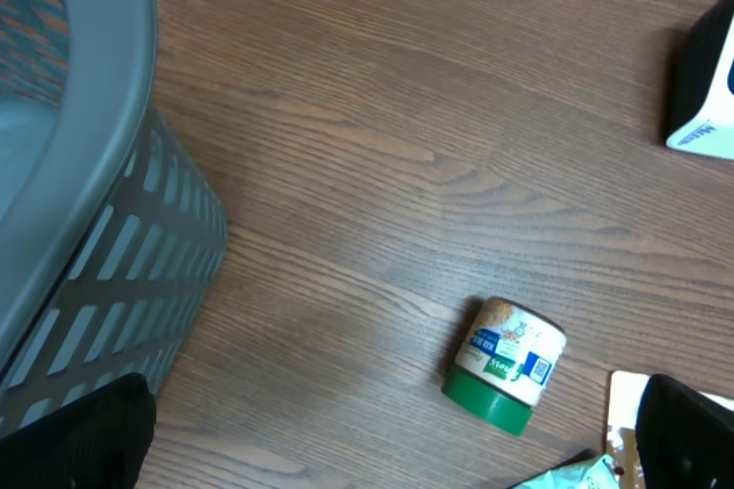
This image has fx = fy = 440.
Q: Placing a thin print of this photo face up on a lightbox and looking down, which side would the jar appear on: right or left?
A: Right.
Q: To move the jar farther from the frame's centre, would a left or right pan of the camera help?
A: Left.
Q: Scanning this image right to left, as in Arabic, would you reach the grey slatted plastic basket seen at column 82, row 216 before or after the centre?
A: After.
